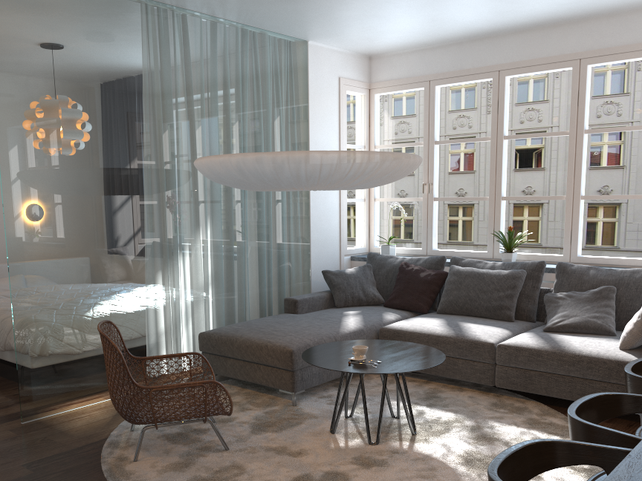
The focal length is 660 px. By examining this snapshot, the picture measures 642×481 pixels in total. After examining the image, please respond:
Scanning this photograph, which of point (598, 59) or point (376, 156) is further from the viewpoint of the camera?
point (598, 59)

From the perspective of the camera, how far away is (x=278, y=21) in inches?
213

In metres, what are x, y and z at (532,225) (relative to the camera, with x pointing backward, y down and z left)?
(-61.24, -1.34, -19.38)

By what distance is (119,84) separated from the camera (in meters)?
4.58

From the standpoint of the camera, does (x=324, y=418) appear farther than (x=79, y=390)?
No

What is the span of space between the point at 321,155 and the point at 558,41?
3.02 meters

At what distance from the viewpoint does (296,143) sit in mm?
6008

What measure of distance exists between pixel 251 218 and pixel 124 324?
58.3 inches

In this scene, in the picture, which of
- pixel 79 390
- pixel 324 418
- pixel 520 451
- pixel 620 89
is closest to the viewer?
pixel 520 451

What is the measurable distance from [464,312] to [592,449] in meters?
3.41

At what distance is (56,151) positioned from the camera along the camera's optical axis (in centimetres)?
423

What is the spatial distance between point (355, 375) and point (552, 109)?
197 feet

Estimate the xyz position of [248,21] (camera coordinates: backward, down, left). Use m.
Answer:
(-5.40, -1.73, 0.58)

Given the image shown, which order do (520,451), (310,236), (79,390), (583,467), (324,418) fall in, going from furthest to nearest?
(310,236)
(79,390)
(324,418)
(583,467)
(520,451)

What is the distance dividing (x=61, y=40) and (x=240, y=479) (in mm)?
2947

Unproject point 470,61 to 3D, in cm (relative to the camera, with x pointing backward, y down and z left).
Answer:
(-613, -159, -134)

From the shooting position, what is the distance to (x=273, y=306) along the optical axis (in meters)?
5.83

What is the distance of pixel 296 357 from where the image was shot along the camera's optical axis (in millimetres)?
4337

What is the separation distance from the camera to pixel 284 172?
3.73m

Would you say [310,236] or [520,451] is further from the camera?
[310,236]

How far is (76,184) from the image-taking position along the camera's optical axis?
434cm

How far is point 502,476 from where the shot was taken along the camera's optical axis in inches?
69.4

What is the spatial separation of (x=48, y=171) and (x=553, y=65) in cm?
406
